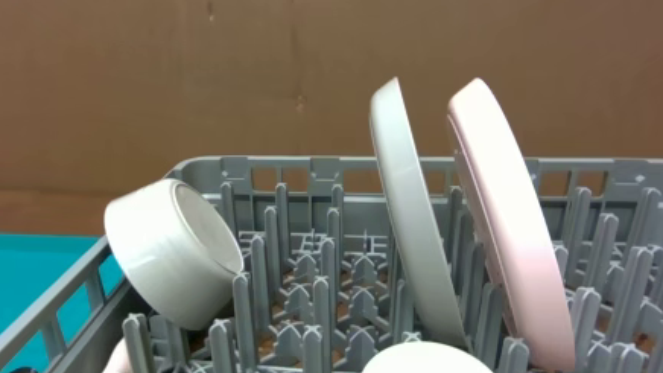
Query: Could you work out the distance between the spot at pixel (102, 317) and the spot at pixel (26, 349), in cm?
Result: approximately 11.2 cm
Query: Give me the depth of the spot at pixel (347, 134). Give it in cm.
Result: approximately 61.0 cm
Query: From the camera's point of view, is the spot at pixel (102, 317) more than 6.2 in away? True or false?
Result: true
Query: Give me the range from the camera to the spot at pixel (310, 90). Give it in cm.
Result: approximately 59.9 cm
